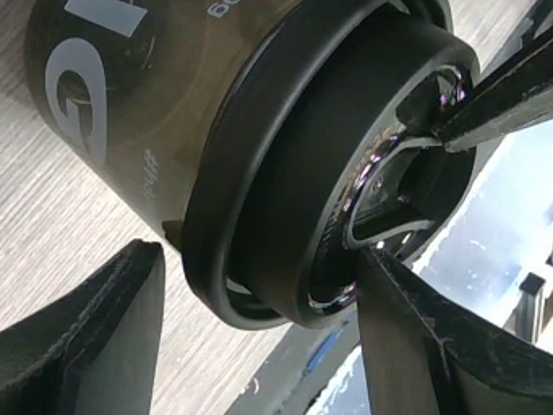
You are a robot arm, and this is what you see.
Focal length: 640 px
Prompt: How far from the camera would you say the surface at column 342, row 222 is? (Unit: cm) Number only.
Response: 12.9

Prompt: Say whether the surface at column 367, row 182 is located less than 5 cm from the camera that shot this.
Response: No

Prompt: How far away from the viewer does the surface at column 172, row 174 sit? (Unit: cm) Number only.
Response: 12.8

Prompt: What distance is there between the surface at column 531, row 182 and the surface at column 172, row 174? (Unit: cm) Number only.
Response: 60.6

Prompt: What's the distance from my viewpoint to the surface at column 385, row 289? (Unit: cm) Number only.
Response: 11.4

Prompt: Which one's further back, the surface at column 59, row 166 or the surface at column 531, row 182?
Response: surface at column 531, row 182

